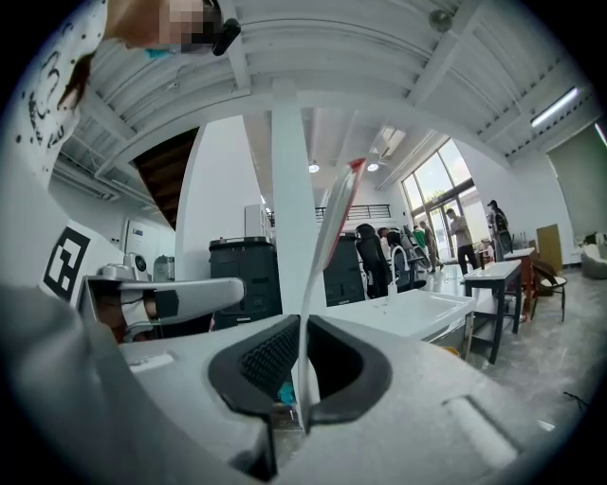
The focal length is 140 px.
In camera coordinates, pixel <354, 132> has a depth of 14.2 ft.
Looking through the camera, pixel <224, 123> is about 4.5 ft away.
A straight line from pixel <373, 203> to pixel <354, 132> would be 10.8 ft long.
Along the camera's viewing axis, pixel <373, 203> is 20.8 ft out.
